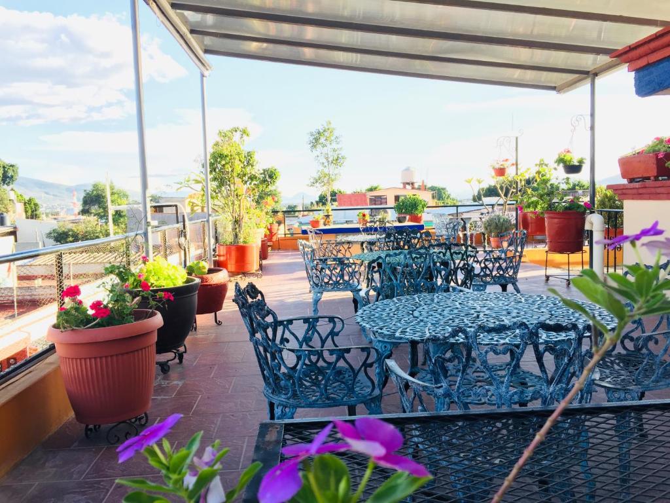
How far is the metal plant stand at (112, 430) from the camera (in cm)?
278.3
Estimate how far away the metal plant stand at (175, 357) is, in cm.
394.7
